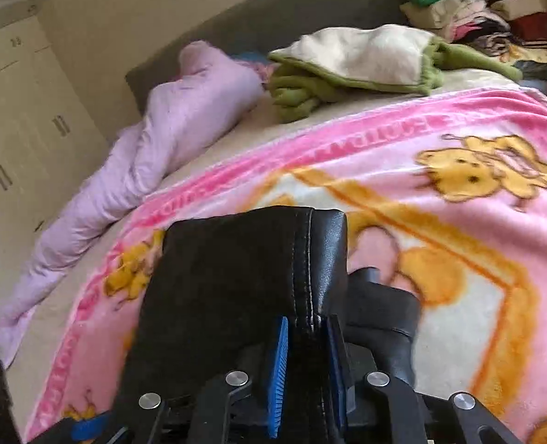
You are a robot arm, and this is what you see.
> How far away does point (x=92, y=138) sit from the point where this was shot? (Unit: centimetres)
About 235.5 centimetres from the camera.
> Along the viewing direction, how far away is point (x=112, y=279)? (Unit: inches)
Maybe 19.4 inches.
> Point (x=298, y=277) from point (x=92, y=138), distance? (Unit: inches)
About 118.9 inches apart.
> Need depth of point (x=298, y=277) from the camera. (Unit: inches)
Its depth is about 5.7 inches.
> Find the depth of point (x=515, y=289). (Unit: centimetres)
I'd say 16.5 centimetres.
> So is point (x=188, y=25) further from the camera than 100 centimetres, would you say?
Yes.
